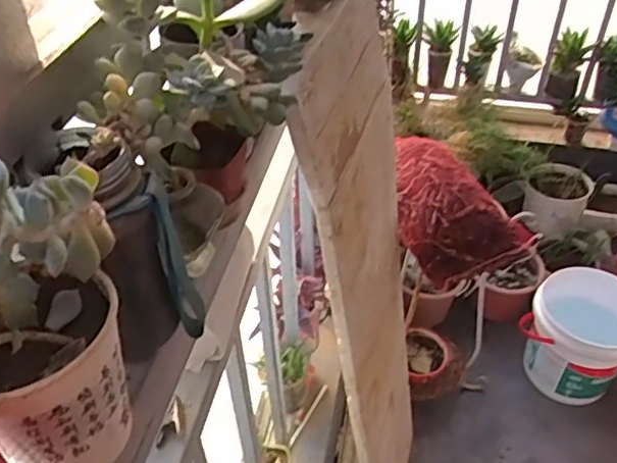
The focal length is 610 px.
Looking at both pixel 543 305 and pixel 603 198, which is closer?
pixel 543 305

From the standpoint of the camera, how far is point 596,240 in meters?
1.821

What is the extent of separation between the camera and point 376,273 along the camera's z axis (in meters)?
0.909

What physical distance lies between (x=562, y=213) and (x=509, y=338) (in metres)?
0.422

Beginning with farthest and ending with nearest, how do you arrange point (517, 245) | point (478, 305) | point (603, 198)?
point (603, 198)
point (478, 305)
point (517, 245)

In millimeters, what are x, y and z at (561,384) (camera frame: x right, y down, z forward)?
(641, 389, 1513)

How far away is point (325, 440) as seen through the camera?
1237 mm

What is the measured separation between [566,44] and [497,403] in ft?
4.161

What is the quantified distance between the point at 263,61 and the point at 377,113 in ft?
1.071

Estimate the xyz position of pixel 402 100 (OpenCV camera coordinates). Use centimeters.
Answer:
(29.0, -40.5, 187.3)

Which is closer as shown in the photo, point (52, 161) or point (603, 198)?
point (52, 161)

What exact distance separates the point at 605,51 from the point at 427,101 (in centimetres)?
68.5

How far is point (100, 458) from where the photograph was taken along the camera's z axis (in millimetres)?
330

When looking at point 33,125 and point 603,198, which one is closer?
point 33,125

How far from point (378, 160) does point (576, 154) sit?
139.5 centimetres

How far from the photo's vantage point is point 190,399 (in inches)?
21.69

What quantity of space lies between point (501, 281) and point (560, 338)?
0.961 feet

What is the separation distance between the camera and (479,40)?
6.273 feet

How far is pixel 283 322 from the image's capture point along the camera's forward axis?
106.4 cm

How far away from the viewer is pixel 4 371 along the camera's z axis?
10.93 inches

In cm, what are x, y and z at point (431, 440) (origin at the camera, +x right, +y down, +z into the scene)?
(30.3, 51.1, 148.3)

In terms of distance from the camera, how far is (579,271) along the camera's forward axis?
154.0 cm

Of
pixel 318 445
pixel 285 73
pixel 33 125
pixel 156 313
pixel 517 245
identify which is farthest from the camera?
pixel 318 445
